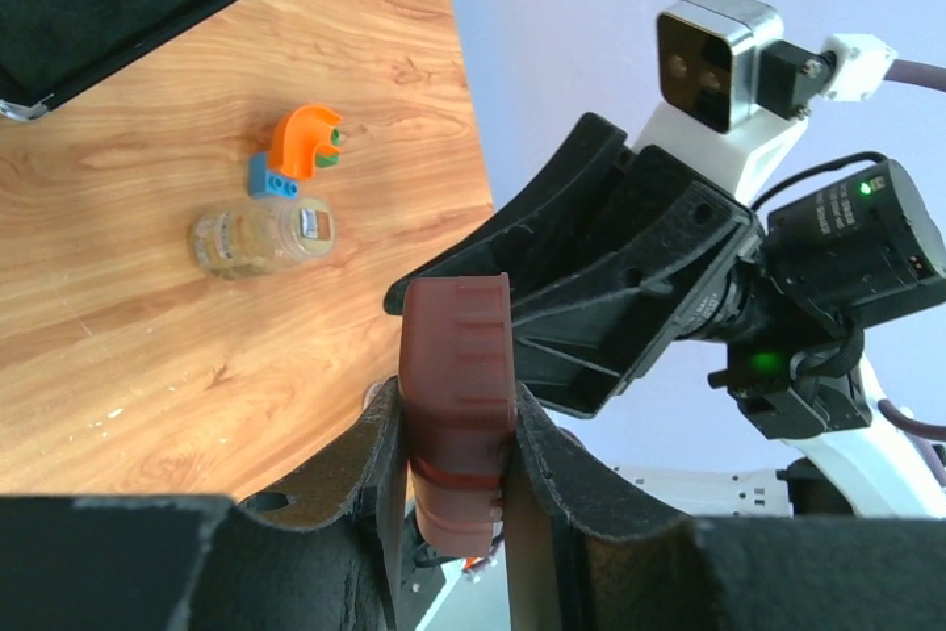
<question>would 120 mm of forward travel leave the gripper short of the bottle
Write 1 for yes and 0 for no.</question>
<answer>1</answer>
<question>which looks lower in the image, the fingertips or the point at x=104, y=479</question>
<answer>the point at x=104, y=479</answer>
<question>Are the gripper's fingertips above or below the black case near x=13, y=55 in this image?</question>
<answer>below</answer>
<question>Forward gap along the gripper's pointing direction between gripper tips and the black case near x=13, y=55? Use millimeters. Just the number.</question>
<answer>180</answer>
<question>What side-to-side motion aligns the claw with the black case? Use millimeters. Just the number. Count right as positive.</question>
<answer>-209</answer>
